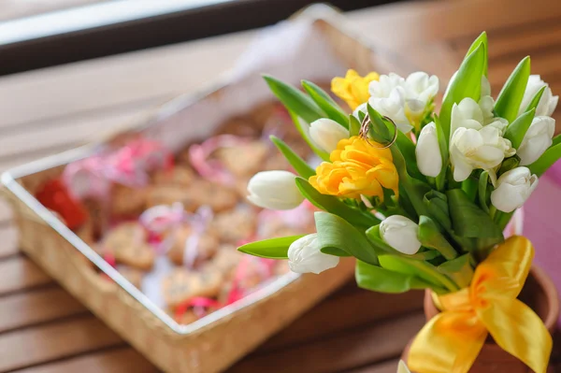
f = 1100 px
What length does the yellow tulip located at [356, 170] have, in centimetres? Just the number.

5.3

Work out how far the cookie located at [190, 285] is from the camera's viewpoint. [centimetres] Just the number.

99.3

